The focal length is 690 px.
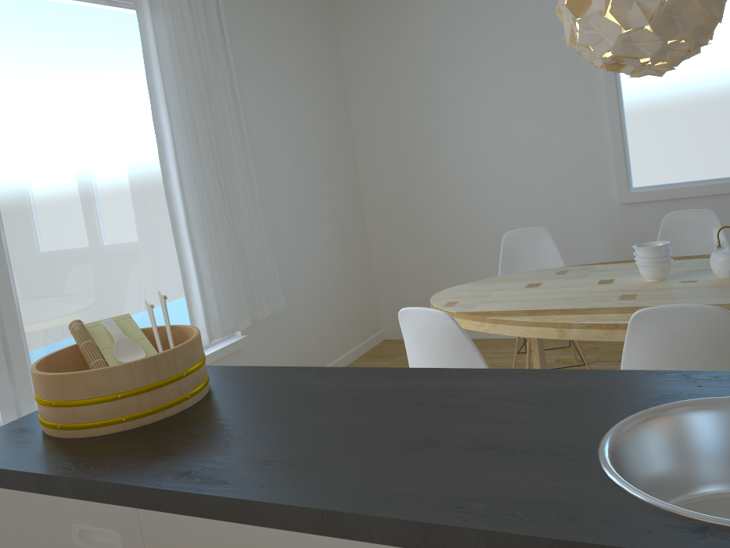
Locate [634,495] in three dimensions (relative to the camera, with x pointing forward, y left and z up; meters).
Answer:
(0.92, -0.35, -0.28)

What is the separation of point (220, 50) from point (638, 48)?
7.59 feet

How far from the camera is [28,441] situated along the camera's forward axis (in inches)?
58.3

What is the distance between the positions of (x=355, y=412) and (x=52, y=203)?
7.34 feet

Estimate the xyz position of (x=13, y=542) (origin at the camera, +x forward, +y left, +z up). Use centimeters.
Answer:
(138, 68, -52)

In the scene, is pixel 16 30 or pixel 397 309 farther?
pixel 397 309

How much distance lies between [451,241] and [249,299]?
1785 mm

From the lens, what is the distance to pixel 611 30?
2505mm

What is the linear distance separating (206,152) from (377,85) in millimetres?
1888

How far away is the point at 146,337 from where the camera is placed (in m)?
1.75

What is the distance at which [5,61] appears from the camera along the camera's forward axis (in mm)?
2859

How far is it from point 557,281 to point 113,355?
7.27 feet

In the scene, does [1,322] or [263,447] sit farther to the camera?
[1,322]

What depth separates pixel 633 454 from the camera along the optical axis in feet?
3.66

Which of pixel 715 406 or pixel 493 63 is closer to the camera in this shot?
pixel 715 406

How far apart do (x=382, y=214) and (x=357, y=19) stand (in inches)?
58.5

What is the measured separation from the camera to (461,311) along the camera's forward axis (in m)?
2.98

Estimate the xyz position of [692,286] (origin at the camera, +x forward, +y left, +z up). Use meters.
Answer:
(2.81, -1.32, -0.05)

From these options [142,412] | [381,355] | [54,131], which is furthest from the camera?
[381,355]

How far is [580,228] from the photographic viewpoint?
467 cm

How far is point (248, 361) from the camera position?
405cm

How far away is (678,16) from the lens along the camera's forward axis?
2.43 metres

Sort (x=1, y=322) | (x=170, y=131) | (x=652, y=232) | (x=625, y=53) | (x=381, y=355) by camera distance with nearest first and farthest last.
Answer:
(x=625, y=53) → (x=1, y=322) → (x=170, y=131) → (x=652, y=232) → (x=381, y=355)
